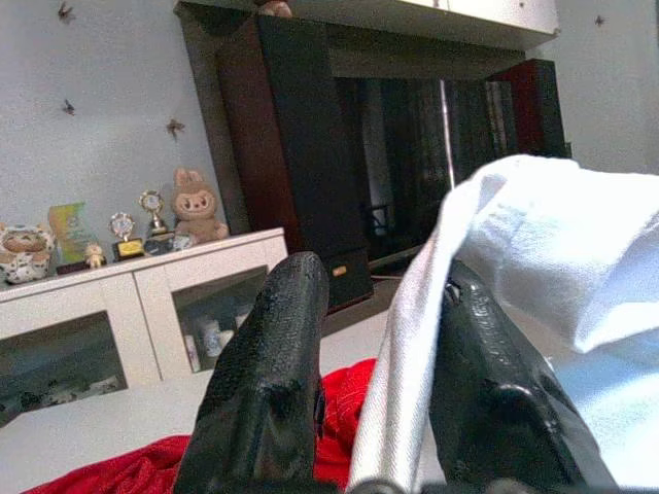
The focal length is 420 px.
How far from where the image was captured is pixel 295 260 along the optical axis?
0.085 m

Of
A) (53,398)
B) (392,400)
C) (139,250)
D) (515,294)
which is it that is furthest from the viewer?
(139,250)

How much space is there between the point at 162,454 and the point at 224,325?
0.704 m

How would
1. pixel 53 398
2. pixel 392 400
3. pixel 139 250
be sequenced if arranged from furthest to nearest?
pixel 139 250 → pixel 53 398 → pixel 392 400

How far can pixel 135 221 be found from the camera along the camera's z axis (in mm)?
1220

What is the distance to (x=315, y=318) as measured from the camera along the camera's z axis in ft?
0.241

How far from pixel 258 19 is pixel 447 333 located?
1260 mm

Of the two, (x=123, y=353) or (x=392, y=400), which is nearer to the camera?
(x=392, y=400)

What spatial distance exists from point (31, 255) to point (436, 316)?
4.134 ft

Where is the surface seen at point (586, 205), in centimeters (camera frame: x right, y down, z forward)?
(5.5, -0.9, 9.1)

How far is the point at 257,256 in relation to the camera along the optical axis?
3.480 ft

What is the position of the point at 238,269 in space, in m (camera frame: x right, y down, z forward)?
(-0.243, 0.057, 1.030)

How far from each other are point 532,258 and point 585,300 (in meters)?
0.013

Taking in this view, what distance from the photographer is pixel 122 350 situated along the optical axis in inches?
33.85

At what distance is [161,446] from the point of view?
36.5 cm

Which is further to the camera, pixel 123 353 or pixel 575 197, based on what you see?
pixel 123 353

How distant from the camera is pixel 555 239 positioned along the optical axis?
88 mm

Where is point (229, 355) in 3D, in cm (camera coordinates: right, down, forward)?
(-1.7, 1.7, 6.5)

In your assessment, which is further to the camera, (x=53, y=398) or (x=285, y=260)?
(x=53, y=398)

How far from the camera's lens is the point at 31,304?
0.768m

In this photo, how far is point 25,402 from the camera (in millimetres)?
781

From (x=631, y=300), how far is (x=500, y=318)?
0.043m

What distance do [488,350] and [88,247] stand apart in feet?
4.042
